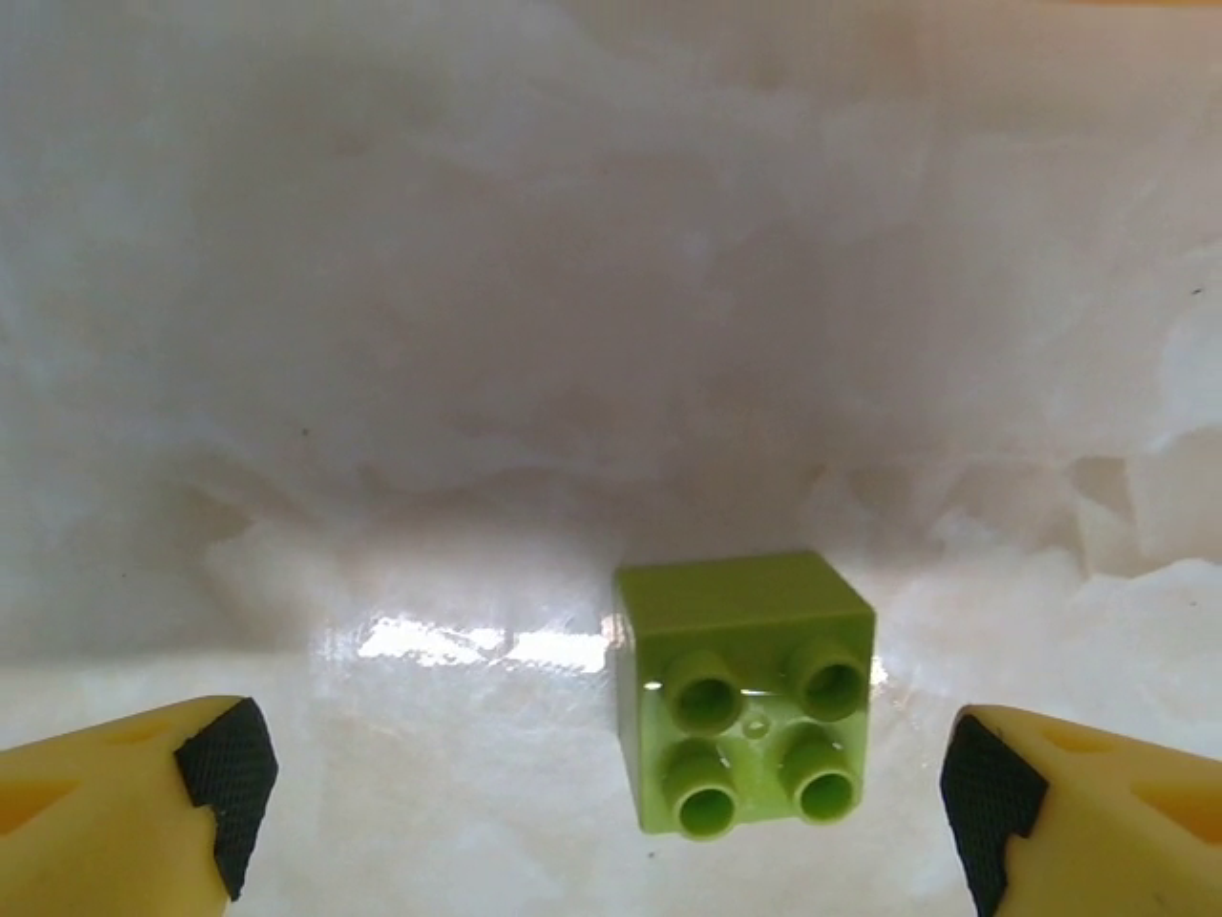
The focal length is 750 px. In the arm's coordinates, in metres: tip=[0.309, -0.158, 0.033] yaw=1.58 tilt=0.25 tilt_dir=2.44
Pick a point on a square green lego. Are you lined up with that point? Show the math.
Square green lego: at (739, 650)
Going straight down, the gripper lands at: (582, 654)
Gap right in the image ~ 0.017 m
Gap up in the image ~ 0.011 m
Image right, in the arm's axes = (cos(yaw), sin(yaw)) = (cos(1.58), sin(1.58)) = (-0.009, 1.000)
Image up, in the arm's axes = (-sin(yaw), cos(yaw)) = (-1.000, -0.009)
Move = gap right * image right + gap up * image up = 0.017 * (-0.009, 1.000) + 0.011 * (-1.000, -0.009) = (-0.011, 0.017) m
New position = tip + move = (0.309, -0.158) + (-0.011, 0.017) = (0.298, -0.141) m
Length of the move = sqrt((-0.011)**2 + 0.017**2) = 0.02025 m
Lined up (within 0.02 m)? 0.02025 >= 0.02, so no
